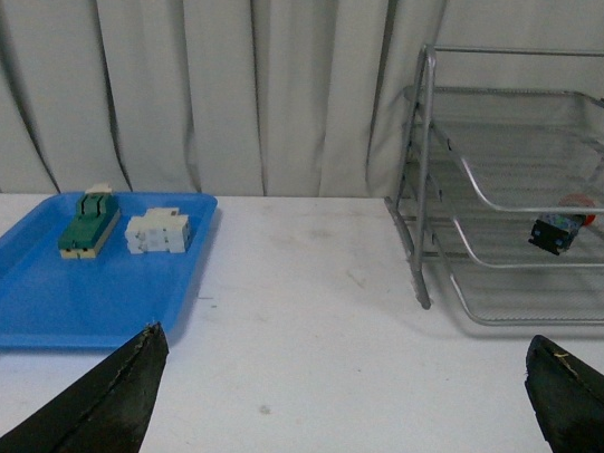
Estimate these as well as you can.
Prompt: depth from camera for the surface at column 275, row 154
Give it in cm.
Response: 70.5cm

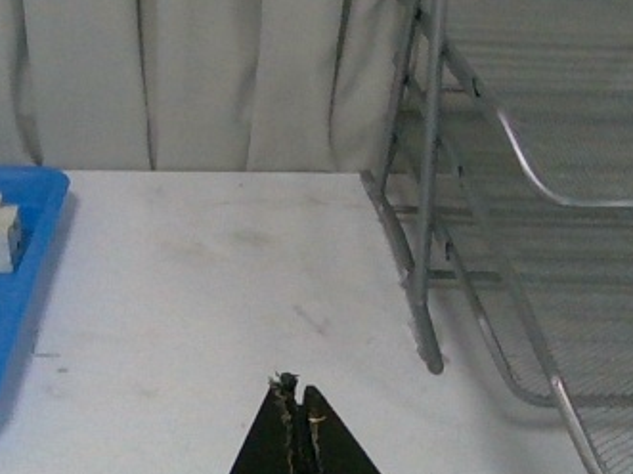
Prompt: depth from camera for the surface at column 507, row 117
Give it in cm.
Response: 41.0cm

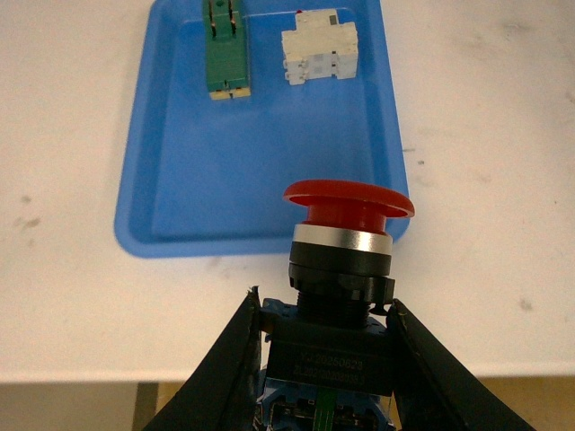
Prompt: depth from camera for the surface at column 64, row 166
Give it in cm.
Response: 38.7cm

